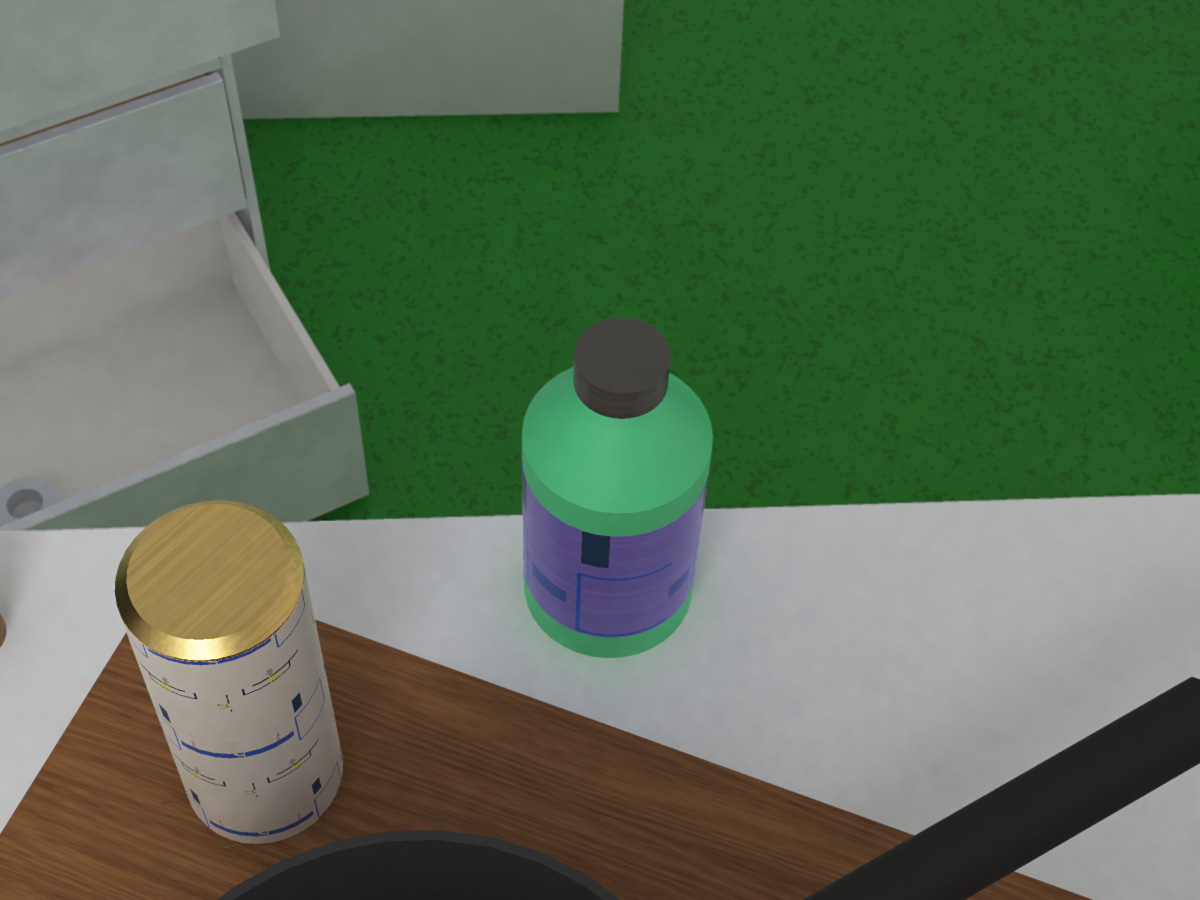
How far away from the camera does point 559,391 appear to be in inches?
22.57

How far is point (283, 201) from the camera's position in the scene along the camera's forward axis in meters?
1.847

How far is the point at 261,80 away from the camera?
1867mm

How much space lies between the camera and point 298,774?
0.565 m

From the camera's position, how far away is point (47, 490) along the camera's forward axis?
1593 millimetres

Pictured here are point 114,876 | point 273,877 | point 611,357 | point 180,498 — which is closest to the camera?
point 273,877

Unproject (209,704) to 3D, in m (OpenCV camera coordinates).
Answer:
(-0.112, 0.073, 0.512)

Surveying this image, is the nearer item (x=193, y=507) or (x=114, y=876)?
(x=193, y=507)

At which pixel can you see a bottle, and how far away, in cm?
[613,494], 56.5 cm

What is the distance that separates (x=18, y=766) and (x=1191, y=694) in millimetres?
384

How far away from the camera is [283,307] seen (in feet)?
5.219

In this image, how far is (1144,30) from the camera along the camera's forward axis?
2.039 metres

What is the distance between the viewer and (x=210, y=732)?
0.527 m

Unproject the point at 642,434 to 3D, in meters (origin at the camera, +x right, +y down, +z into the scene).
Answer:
(0.013, -0.005, 0.560)

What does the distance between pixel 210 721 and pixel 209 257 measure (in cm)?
125.5

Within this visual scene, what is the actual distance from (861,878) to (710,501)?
3.801 feet

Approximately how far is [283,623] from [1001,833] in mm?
206

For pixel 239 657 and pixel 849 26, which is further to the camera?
pixel 849 26
